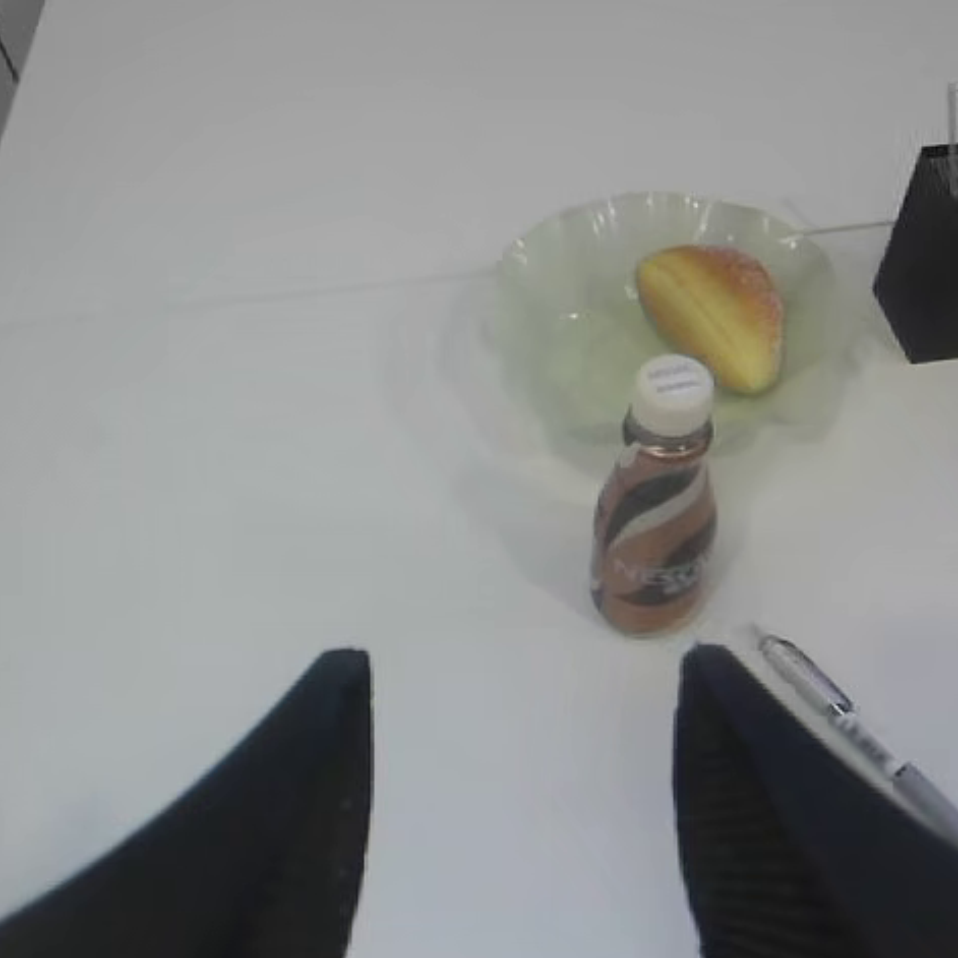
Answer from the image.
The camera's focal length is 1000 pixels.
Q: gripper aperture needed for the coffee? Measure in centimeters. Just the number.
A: 4.8
